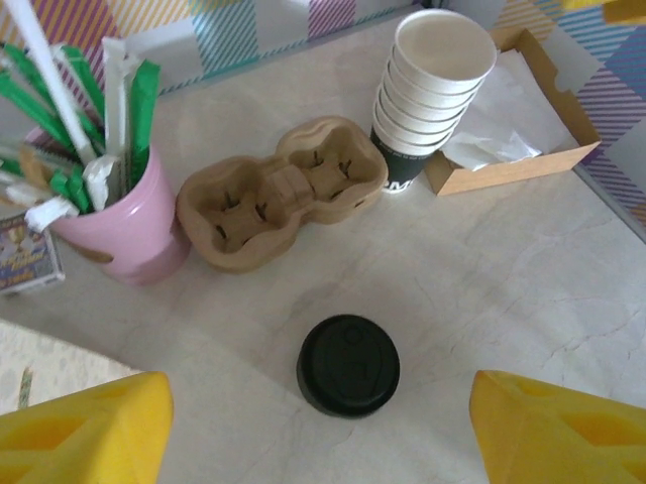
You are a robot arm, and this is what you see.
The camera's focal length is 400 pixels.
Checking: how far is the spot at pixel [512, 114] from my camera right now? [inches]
21 in
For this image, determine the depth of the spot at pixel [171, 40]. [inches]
20 in
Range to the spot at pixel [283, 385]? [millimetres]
396 mm
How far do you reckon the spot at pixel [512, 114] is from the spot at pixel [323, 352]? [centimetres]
42 cm
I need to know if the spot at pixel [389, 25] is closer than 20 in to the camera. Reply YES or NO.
NO
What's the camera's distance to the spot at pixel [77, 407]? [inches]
3 in
